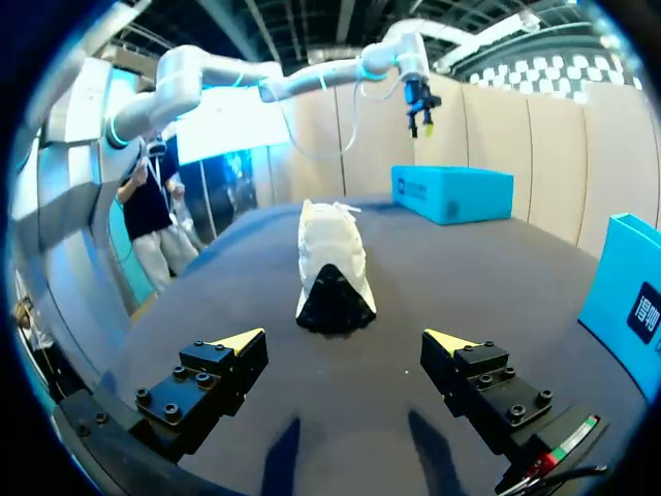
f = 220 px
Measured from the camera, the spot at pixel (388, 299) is 27.2 cm away.
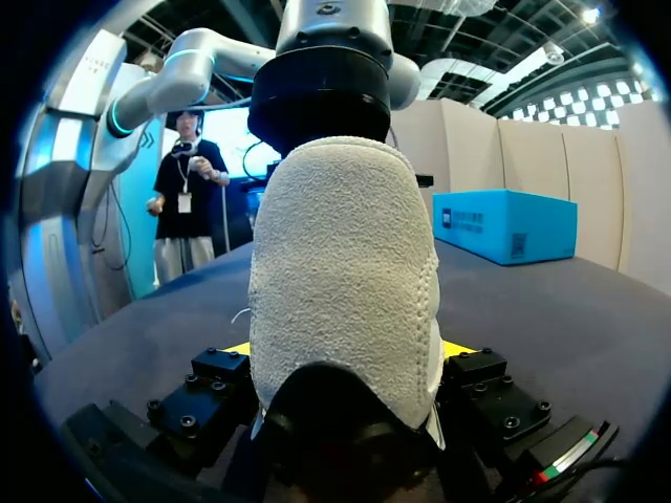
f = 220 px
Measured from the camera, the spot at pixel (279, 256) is 6.2 cm away.
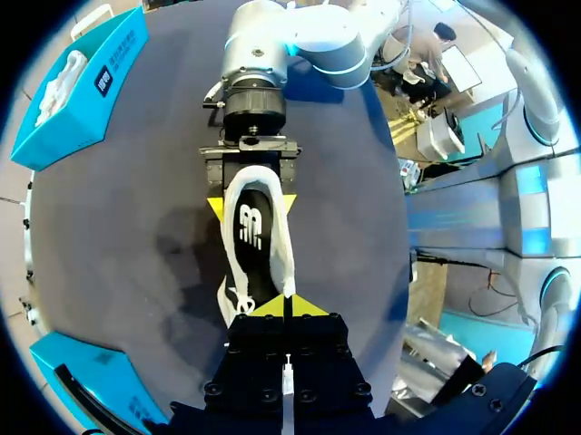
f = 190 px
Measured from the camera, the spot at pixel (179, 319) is 24.4 cm away.
